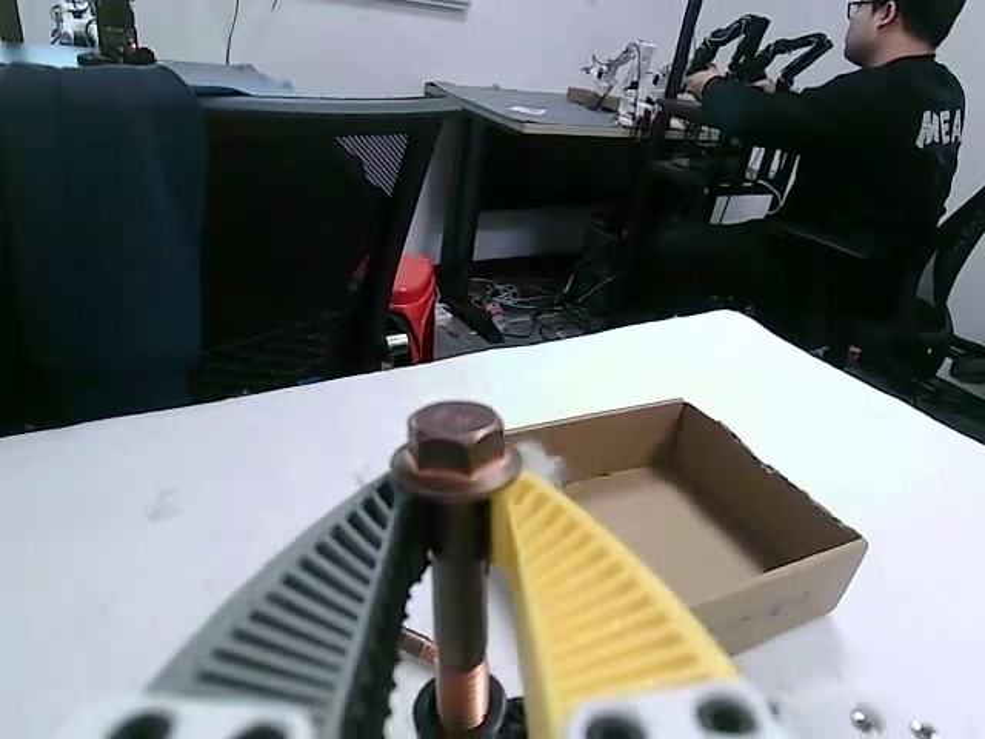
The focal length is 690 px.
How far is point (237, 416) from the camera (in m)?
0.471
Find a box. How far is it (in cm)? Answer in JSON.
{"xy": [750, 553], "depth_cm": 40.5}
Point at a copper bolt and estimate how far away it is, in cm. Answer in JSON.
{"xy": [456, 461], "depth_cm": 11.1}
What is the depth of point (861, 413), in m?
0.583
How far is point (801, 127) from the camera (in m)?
1.543
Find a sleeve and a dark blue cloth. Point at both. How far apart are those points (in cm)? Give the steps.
Sleeve: pixel (822, 116), depth ≈ 151.5 cm
Dark blue cloth: pixel (100, 142), depth ≈ 42.1 cm
Gap across the image ≈ 103.5 cm
Depth gap = 151.5 - 42.1 = 109.4 cm
Distance = sqrt(gap across the image^2 + depth gap^2) = sqrt(103.5^2 + 109.4^2) = 150.6 cm
